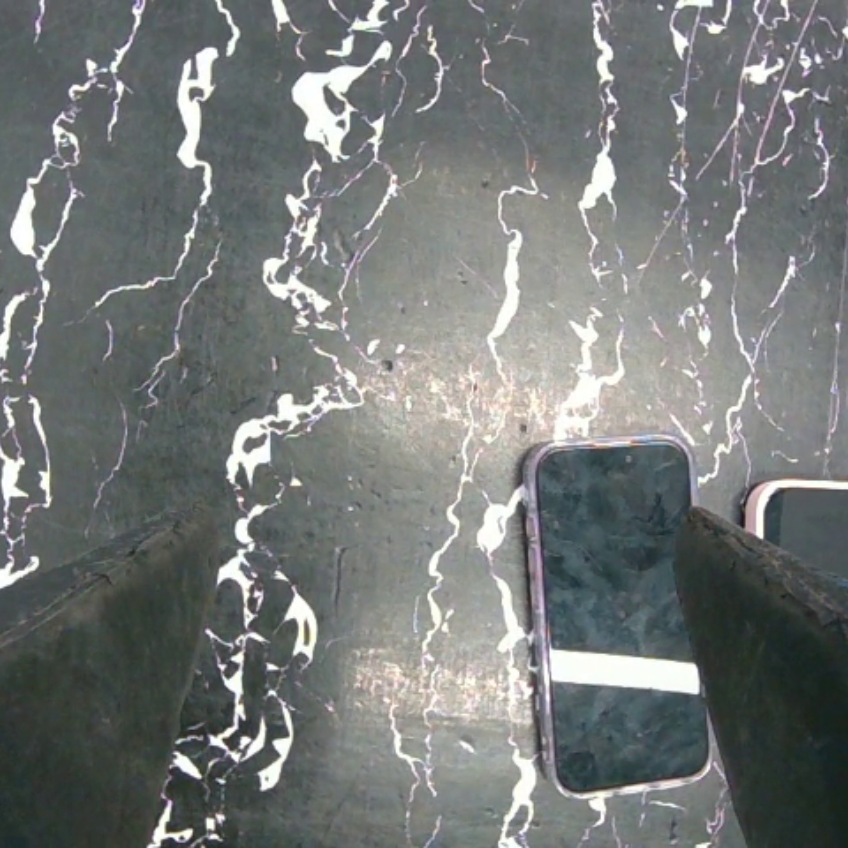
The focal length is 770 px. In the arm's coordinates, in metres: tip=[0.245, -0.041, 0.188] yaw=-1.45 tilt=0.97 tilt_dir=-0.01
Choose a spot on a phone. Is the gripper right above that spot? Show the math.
Phone: pixel (622, 716)
Going straight down, the gripper lands at: (373, 509)
Offset right in the picture: about 0.104 m
Offset up in the picture: about -0.087 m
Picture right, in the arm's axes = (cos(yaw), sin(yaw)) = (cos(-1.45), sin(-1.45)) = (0.121, -0.993)
Picture up, in the arm's axes = (-sin(yaw), cos(yaw)) = (0.993, 0.121)
Move = offset right * picture right + offset up * picture up = 0.104 * (0.121, -0.993) + (-0.087) * (0.993, 0.121) = (-0.074, -0.114) m
New position = tip + move = (0.245, -0.041) + (-0.074, -0.114) = (0.171, -0.155) m
Distance to move = sqrt((-0.074)^2 + (-0.114)^2) = 0.136 m
Lined up (within 0.02 m)? 0.136 >= 0.02, so no
